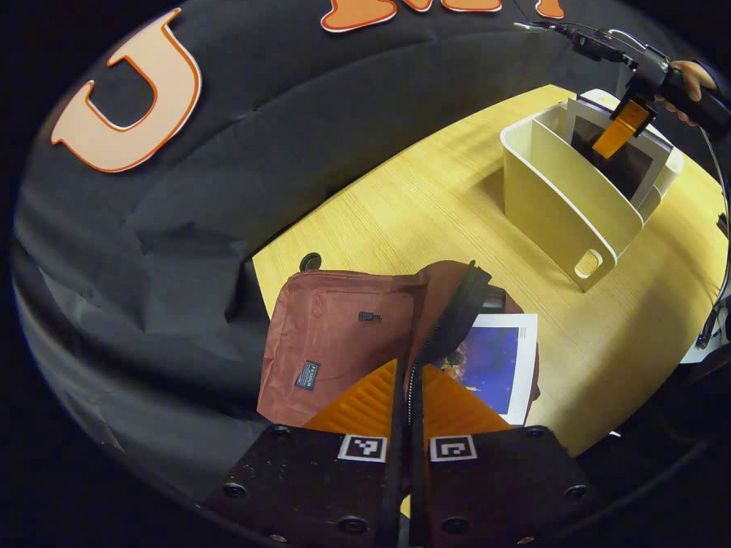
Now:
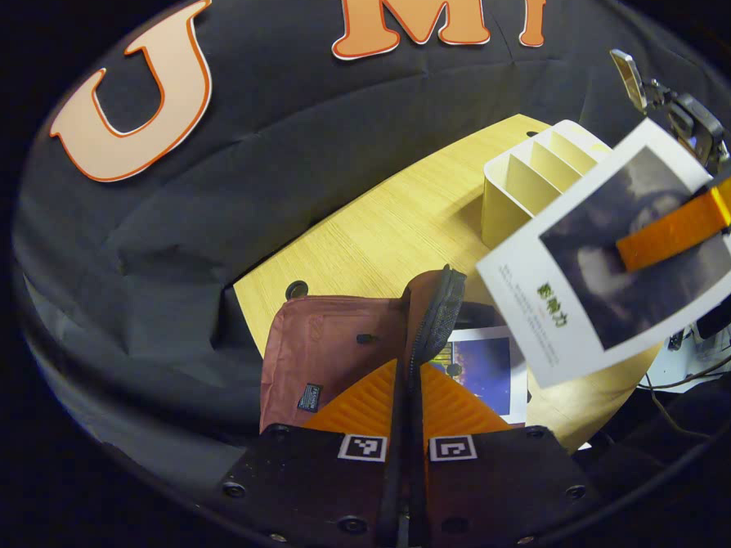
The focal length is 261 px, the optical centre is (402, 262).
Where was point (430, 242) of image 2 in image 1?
[448, 213]
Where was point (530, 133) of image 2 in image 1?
[560, 102]
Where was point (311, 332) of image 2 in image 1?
[314, 308]
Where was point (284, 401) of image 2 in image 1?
[283, 377]
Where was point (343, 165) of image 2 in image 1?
[355, 136]
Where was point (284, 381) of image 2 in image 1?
[285, 357]
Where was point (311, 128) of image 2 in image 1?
[314, 100]
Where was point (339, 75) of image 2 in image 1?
[334, 48]
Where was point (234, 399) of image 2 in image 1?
[246, 372]
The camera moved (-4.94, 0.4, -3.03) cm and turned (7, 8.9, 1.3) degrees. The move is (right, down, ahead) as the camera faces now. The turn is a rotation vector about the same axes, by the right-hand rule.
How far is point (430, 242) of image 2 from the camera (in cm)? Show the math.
Match in image 1: (448, 213)
Lens distortion: too large to triangulate
Depth: about 54.4 cm
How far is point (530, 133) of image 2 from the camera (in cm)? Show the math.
Match in image 1: (560, 102)
Lens distortion: too large to triangulate
Depth: about 70.0 cm
